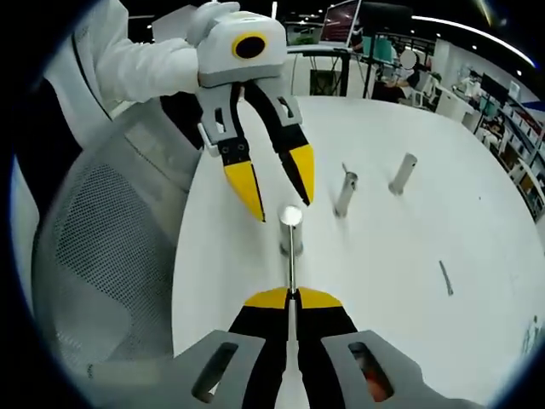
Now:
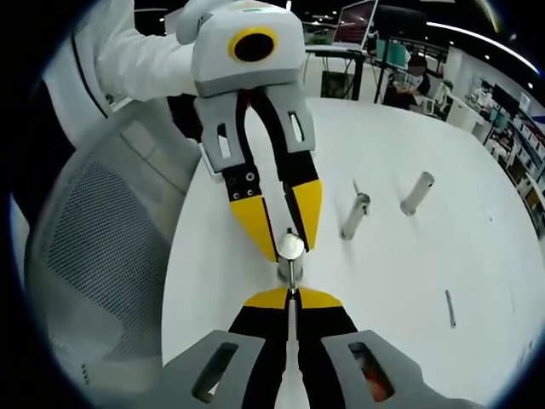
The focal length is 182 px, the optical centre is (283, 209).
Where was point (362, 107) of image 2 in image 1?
[350, 102]
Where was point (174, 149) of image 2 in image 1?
[174, 149]
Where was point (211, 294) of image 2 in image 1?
[218, 276]
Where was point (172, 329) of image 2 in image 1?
[181, 314]
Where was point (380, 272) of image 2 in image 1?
[374, 245]
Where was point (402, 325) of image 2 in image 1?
[401, 295]
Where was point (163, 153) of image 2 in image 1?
[164, 153]
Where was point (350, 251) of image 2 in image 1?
[344, 227]
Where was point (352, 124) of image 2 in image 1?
[340, 118]
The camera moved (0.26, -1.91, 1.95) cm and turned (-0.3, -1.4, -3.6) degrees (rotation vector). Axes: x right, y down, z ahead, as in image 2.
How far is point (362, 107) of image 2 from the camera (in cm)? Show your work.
Match in image 1: (350, 102)
Lens distortion: too large to triangulate
Depth ≈ 43.6 cm
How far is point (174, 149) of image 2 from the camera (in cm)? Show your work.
Match in image 1: (174, 149)
Lens distortion: too large to triangulate
Depth ≈ 25.9 cm
